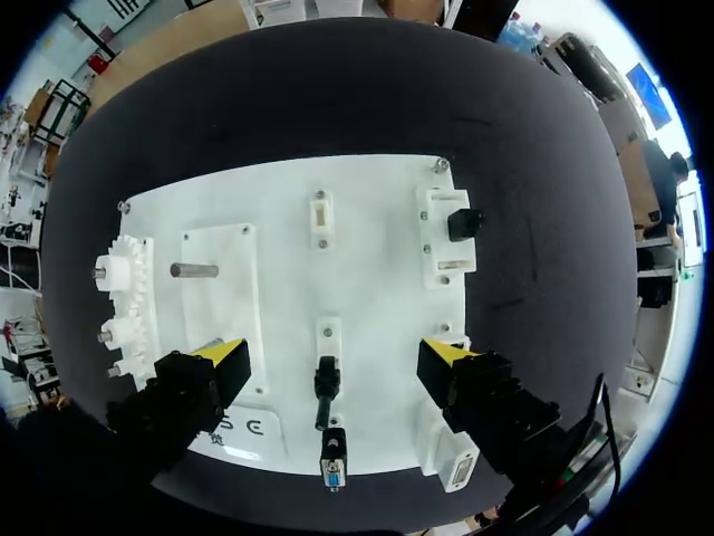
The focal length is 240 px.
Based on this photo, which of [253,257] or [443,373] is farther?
[253,257]

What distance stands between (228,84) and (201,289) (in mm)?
194

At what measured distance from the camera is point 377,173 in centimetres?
14.9

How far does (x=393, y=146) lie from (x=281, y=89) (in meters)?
0.111

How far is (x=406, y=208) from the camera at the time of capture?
148mm

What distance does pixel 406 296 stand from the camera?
5.74 inches

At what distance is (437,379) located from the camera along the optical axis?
82mm

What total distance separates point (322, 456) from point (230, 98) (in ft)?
0.940

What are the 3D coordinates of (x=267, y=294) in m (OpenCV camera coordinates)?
(-0.049, 0.021, 0.146)

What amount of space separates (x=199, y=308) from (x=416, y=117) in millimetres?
220

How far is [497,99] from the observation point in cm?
16.1

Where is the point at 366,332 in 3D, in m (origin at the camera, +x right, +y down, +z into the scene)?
(0.014, 0.045, 0.145)

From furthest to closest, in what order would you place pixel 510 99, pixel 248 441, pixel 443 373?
pixel 510 99
pixel 248 441
pixel 443 373

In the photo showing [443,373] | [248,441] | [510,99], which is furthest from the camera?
[510,99]

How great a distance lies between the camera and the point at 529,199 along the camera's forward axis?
156 millimetres

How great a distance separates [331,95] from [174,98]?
181 millimetres

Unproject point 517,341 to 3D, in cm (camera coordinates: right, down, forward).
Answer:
(14.6, 6.8, 15.1)

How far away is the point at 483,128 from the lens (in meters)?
0.159

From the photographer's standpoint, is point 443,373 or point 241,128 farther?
point 241,128

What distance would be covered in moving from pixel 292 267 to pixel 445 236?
95 millimetres

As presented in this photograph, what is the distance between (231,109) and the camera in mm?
160

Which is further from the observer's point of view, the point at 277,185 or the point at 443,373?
the point at 277,185

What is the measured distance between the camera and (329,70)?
0.529ft
